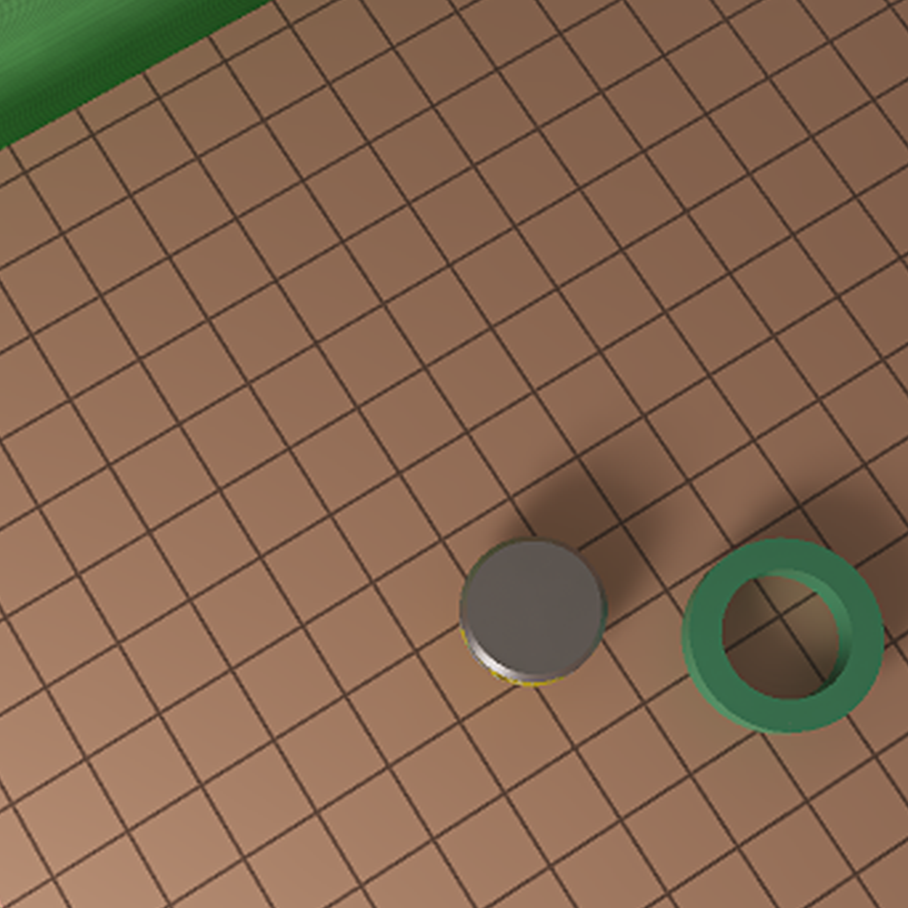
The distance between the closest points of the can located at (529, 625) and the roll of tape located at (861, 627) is 1.9 inches.
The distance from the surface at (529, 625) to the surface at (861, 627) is 7.6 inches.
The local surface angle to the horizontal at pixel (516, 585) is 0°.
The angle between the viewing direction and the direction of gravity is 15°.
